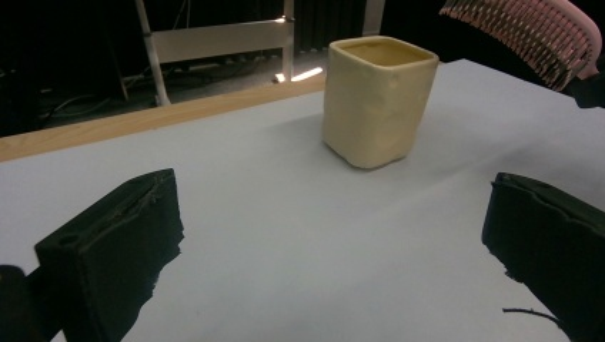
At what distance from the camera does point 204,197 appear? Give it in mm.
It's roughly 283 millimeters from the lens.

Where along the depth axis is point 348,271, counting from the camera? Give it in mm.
Close to 229 millimeters.

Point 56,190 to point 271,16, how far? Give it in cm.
I'd say 190.5 centimeters.

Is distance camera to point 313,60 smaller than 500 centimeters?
Yes.

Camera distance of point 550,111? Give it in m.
It's roughly 0.455 meters from the lens.

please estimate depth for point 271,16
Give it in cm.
About 191.3 centimeters from the camera.

